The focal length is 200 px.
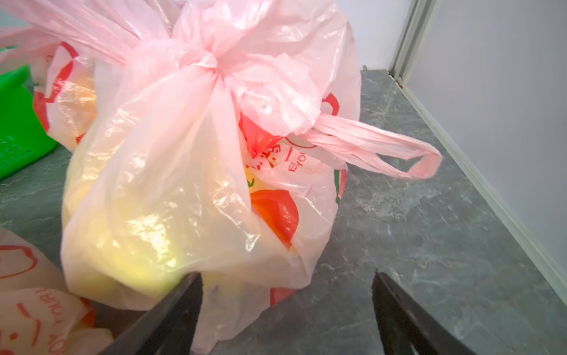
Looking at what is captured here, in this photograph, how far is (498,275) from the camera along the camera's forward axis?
17.6 cm

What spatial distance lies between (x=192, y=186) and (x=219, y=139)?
0.022 meters

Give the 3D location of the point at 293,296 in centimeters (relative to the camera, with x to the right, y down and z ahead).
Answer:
(0.7, 9.8, 16.9)

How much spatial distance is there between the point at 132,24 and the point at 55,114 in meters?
0.210

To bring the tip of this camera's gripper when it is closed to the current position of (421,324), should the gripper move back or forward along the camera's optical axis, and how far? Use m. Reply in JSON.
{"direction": "back", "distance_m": 0.036}

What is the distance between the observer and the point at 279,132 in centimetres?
9.1

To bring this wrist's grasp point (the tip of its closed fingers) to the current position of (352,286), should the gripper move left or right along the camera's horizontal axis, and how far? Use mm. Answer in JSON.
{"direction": "right", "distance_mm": 58}

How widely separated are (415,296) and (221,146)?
19.3 cm

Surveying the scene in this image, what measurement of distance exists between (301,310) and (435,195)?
0.621ft

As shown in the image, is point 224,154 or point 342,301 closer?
point 224,154

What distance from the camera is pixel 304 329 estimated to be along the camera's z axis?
155 millimetres

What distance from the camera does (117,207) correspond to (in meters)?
0.079

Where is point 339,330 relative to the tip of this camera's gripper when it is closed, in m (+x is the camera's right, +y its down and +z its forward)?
(0.041, 0.064, 0.059)

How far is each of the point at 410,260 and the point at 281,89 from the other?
0.612 ft

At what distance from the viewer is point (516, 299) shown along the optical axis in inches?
6.51

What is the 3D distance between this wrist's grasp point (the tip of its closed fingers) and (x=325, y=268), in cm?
9.8

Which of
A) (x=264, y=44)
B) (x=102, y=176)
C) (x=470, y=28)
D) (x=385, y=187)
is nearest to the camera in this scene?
(x=102, y=176)

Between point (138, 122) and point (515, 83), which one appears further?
point (515, 83)

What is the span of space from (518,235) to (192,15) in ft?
1.063

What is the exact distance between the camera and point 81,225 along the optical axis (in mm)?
80

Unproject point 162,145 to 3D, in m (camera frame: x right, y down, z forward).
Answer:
(-0.050, -0.010, 0.082)

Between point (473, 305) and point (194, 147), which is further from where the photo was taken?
point (473, 305)

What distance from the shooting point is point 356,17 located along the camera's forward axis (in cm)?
38.1

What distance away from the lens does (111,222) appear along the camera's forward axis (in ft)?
0.261

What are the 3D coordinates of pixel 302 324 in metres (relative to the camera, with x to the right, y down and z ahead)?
(0.014, 0.112, 0.157)

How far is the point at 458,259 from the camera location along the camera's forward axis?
0.609ft

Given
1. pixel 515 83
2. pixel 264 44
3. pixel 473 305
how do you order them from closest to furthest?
1. pixel 264 44
2. pixel 473 305
3. pixel 515 83
